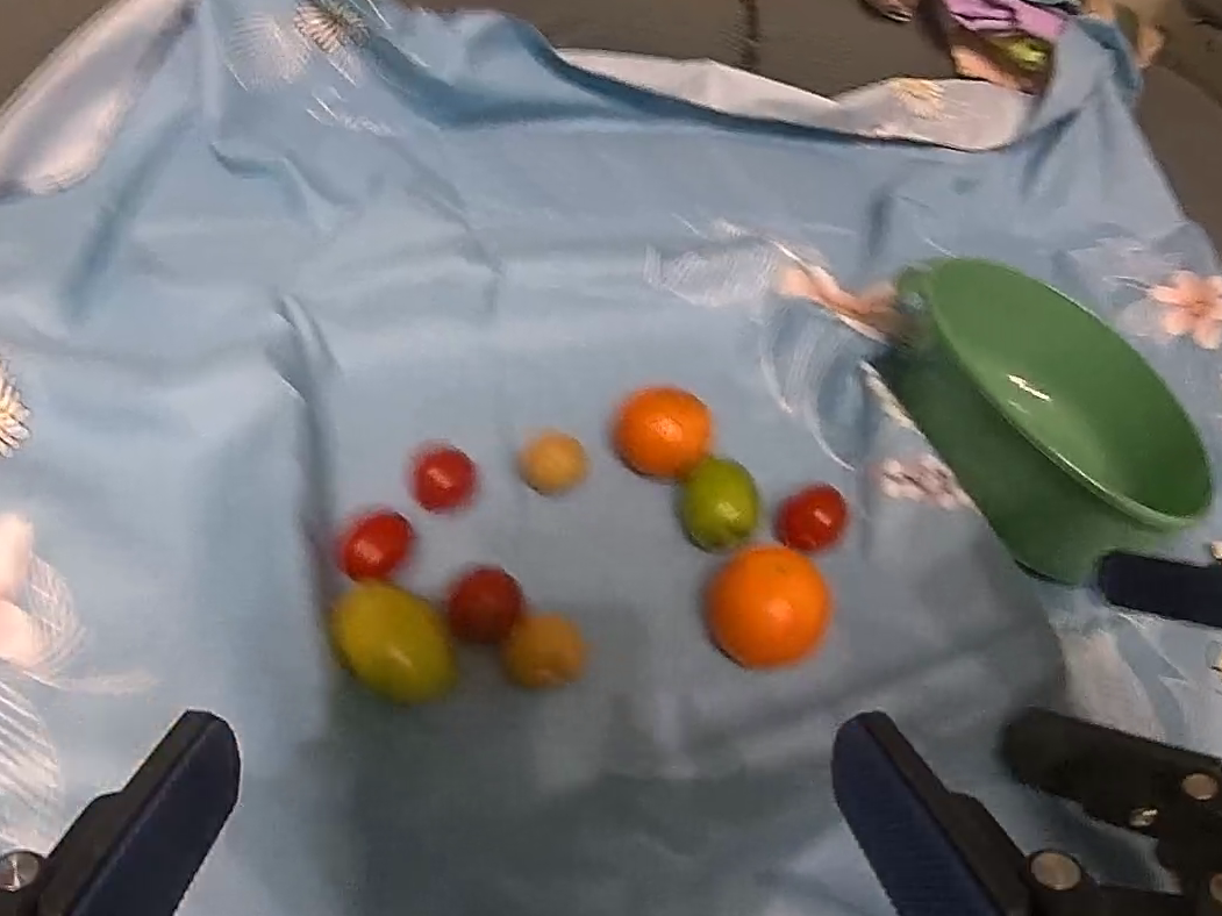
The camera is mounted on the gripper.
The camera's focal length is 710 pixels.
1. What's the grasp width for the orange at pixel 764,602?
About 4.4 cm.
2. Of the orange at pixel 764,602 and the green bowl at pixel 1055,424, which lies nearer to the camera?
The orange.
3. For this image, determine the depth of the blue cloth at pixel 286,230.
About 38.9 cm.
